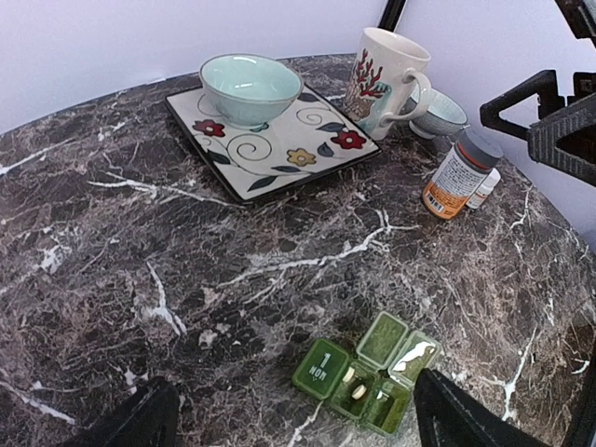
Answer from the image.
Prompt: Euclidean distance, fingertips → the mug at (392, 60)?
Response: approx 356mm

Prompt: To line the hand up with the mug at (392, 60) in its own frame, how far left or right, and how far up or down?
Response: right: 114mm, up: 129mm

